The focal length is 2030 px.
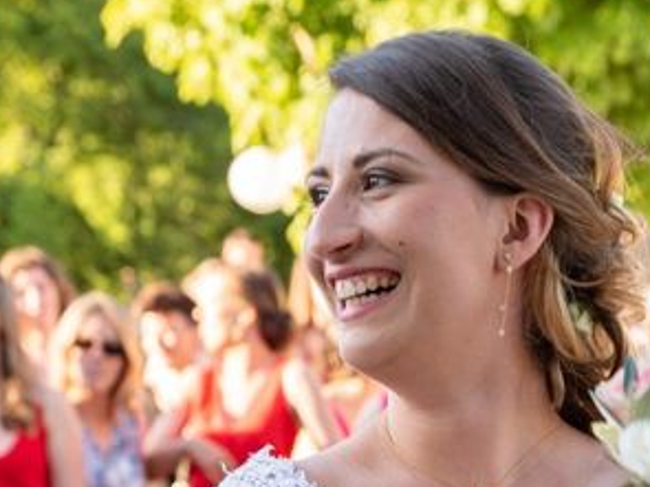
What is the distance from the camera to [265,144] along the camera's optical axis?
806 inches

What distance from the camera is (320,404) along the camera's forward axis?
7626 mm

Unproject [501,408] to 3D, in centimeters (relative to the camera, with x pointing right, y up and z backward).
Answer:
(23, -21, -262)

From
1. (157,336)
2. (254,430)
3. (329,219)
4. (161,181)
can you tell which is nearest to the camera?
(329,219)

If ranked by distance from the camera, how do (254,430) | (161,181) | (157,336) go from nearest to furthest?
(254,430) → (157,336) → (161,181)

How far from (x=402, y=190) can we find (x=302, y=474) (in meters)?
0.38

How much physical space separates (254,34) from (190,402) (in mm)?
11513

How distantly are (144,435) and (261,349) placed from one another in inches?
29.1

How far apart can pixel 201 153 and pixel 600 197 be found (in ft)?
132

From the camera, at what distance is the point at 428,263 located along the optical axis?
2.47 meters

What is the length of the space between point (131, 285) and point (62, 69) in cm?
854

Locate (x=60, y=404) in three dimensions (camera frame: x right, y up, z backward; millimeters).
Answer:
(-881, -538, -6863)

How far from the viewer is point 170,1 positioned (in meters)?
19.5

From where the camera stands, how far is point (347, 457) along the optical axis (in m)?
2.60

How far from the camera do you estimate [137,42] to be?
142ft

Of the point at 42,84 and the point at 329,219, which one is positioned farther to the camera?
the point at 42,84

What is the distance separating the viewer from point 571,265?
2698 mm

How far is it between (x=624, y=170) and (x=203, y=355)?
6.51m

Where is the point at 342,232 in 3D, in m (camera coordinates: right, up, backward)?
(0.02, 0.01, -2.45)

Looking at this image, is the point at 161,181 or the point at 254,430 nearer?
the point at 254,430

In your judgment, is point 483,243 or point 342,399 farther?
point 342,399

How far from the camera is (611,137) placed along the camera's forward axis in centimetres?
272

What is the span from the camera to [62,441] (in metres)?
6.82
